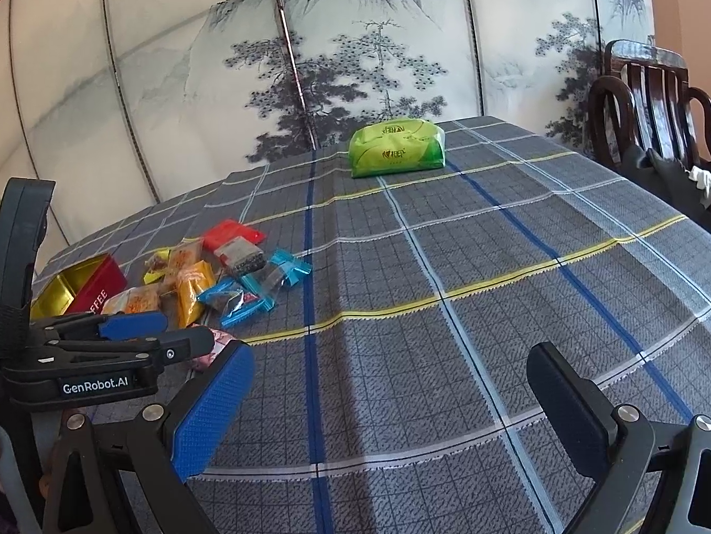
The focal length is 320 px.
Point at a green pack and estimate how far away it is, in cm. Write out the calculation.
Position in the image: (401, 145)
Endpoints: (348, 151), (444, 140)
Apparent span = √((444 - 348)² + (151 - 140)²) = 97 px
Physical span ≈ 13.6 cm
Distance from the camera = focal length · physical span / apparent span = 320 · 13.6 / 97 = 44.9 cm
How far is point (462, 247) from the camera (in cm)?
28.6
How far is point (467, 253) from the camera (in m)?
0.276
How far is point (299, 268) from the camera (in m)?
0.281
